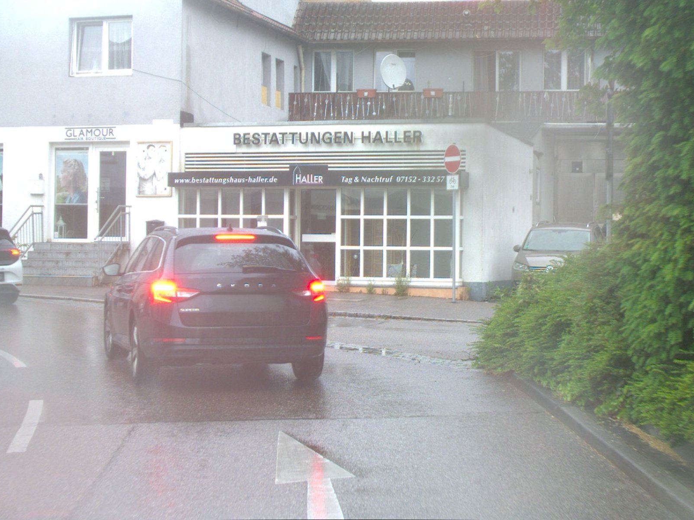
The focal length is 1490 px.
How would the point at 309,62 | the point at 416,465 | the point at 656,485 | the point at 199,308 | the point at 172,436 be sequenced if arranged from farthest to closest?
the point at 309,62, the point at 199,308, the point at 172,436, the point at 416,465, the point at 656,485

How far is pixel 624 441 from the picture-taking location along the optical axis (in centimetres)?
967

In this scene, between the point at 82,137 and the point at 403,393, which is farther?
the point at 82,137

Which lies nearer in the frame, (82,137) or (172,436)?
(172,436)

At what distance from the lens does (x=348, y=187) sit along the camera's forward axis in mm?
32353

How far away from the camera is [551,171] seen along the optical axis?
40.6 m

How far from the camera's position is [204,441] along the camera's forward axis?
34.4ft

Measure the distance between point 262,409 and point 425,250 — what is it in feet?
63.6

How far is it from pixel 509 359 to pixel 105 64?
22401mm

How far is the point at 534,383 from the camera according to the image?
1321cm

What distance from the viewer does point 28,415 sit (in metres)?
11.9

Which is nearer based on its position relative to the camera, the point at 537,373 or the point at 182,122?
the point at 537,373

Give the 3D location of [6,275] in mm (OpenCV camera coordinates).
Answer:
(-5991, 273, 26116)

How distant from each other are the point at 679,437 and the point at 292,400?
5013 millimetres

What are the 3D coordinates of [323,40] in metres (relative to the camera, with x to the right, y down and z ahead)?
(-0.67, -6.25, 42.47)

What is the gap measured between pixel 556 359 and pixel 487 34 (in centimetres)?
3012

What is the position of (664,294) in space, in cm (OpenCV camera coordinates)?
(197, 21, 924)

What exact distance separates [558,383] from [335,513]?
4.89 m

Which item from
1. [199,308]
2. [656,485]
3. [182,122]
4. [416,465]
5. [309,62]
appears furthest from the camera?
[309,62]

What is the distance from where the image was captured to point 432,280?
1248 inches

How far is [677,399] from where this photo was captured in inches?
336

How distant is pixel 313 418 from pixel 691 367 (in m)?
4.36

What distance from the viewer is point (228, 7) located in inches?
1420
